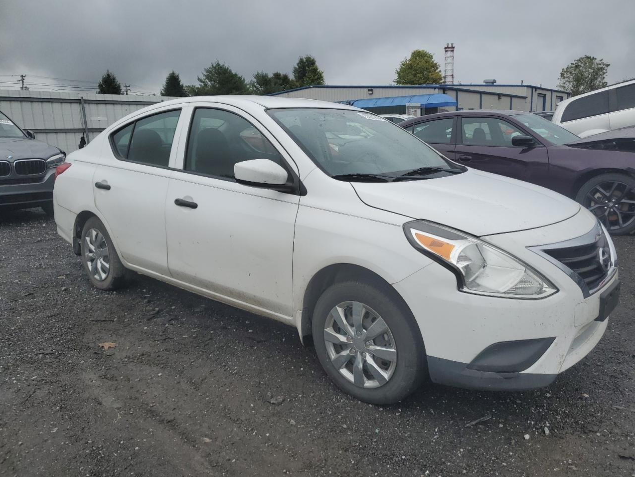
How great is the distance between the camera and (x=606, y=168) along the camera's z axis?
21.6 ft

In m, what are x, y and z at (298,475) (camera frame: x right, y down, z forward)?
(-0.09, 1.08, 2.48)

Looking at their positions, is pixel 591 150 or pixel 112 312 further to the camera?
pixel 591 150

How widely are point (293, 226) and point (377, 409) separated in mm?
1118

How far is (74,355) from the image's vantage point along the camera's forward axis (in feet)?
12.3

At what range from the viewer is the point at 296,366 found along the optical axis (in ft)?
11.6

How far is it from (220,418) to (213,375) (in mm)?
515

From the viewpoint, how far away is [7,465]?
254cm

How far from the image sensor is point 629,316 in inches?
166

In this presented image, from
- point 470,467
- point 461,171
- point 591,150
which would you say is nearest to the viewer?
point 470,467

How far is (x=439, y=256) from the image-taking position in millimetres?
2596

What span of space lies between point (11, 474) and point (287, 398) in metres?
1.40

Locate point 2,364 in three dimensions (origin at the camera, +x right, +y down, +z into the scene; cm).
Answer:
(-208, 83, 358)

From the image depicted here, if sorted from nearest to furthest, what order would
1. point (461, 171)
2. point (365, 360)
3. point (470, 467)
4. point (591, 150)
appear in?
point (470, 467) → point (365, 360) → point (461, 171) → point (591, 150)

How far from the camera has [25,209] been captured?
9.54 m

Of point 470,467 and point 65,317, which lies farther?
point 65,317

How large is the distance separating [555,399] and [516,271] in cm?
100

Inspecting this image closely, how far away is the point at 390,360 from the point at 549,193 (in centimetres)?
160

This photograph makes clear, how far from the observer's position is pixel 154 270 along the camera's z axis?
165 inches

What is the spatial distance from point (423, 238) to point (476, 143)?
17.3ft

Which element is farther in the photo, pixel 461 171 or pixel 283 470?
pixel 461 171

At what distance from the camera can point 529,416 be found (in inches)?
115

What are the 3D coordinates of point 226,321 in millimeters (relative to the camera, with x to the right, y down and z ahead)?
(-728, 656, 4312)
